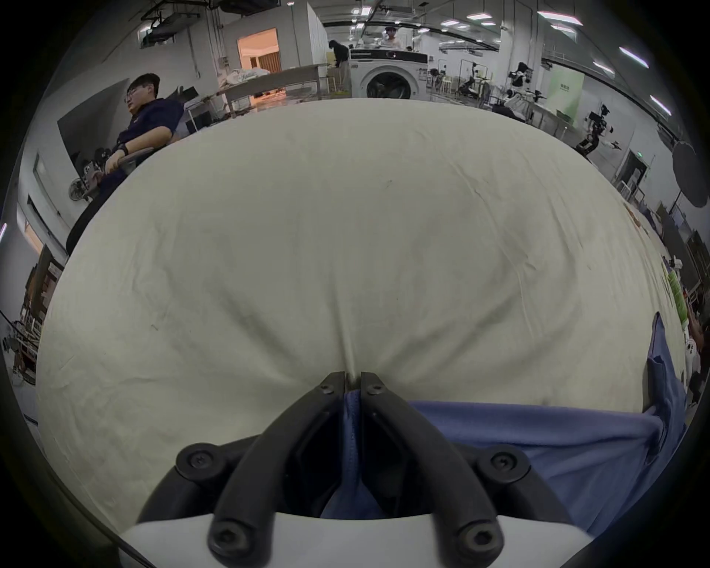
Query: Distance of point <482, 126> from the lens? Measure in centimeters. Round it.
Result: 38
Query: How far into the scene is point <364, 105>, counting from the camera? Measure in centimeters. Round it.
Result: 42
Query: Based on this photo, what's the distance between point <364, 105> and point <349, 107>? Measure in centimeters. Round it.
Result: 4
